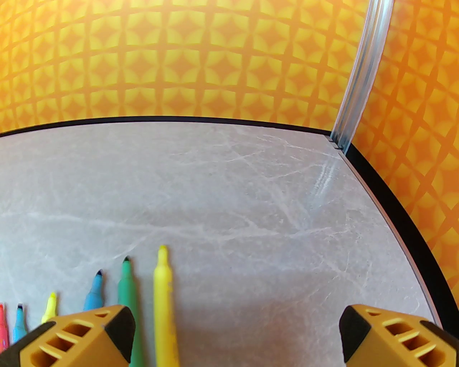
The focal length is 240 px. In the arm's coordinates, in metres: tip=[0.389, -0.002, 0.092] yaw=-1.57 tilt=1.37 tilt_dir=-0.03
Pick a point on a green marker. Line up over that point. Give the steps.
Green marker: at (126, 286)
Going straight down, the gripper lands at: (216, 356)
Error right in the image ≈ -0.070 m
Error up in the image ≈ 0.042 m
Image right, in the arm's axes = (cos(yaw), sin(yaw)) = (cos(-1.57), sin(-1.57)) = (0.001, -1.000)
Image up, in the arm's axes = (-sin(yaw), cos(yaw)) = (1.000, 0.001)
Move = error right × image right + error up × image up = -0.070 × (0.001, -1.000) + 0.042 × (1.000, 0.001) = (0.042, 0.070) m
Target = tip + move = (0.389, -0.002) + (0.042, 0.070) = (0.431, 0.068) m
Length of the move = √(0.042² + 0.070²) = 0.082 m
Lined up to begin with (within 0.02 m)? 0.082 ≥ 0.02, so no
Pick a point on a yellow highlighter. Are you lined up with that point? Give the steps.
Yellow highlighter: at (163, 305)
Going straight down, the gripper lands at: (216, 356)
Error right in the image ≈ -0.040 m
Error up in the image ≈ 0.032 m
Image right, in the arm's axes = (cos(yaw), sin(yaw)) = (cos(-1.57), sin(-1.57)) = (0.001, -1.000)
Image up, in the arm's axes = (-sin(yaw), cos(yaw)) = (1.000, 0.001)
Move = error right × image right + error up × image up = -0.040 × (0.001, -1.000) + 0.032 × (1.000, 0.001) = (0.032, 0.040) m
Target = tip + move = (0.389, -0.002) + (0.032, 0.040) = (0.421, 0.038) m
Length of the move = √(0.032² + 0.040²) = 0.051 m
Lined up (within 0.02 m)? 0.051 ≥ 0.02, so no
